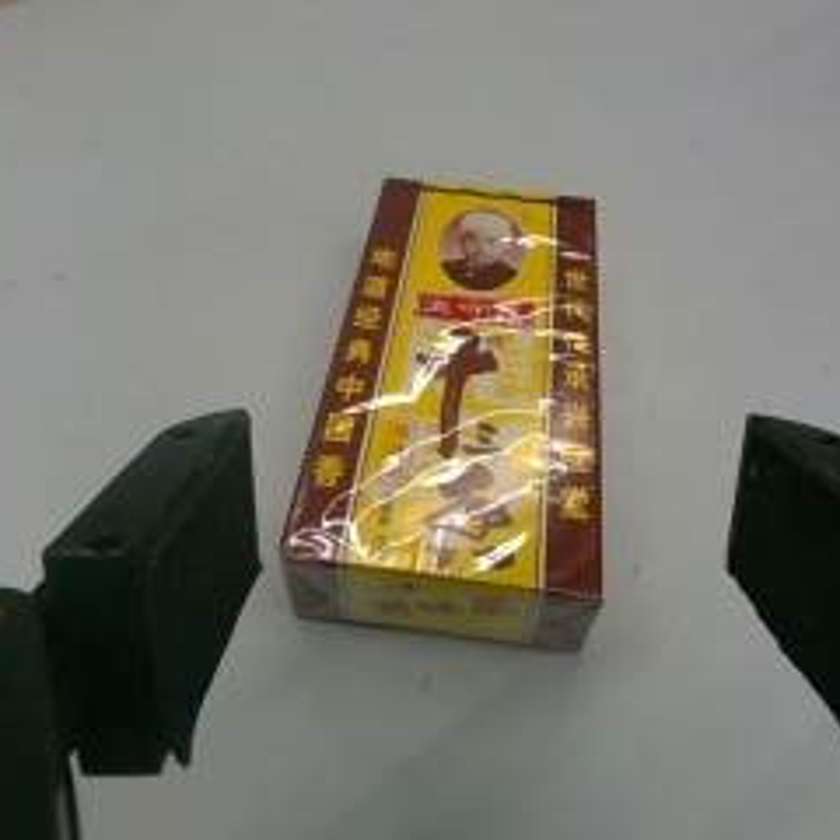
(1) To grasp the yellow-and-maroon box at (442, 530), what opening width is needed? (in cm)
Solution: Around 5.7 centimeters, I'd say.
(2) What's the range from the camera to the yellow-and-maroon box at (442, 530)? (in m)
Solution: 0.140 meters or so.
